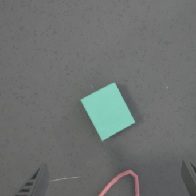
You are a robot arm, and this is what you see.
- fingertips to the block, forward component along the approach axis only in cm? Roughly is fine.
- Approx. 5 centimetres.
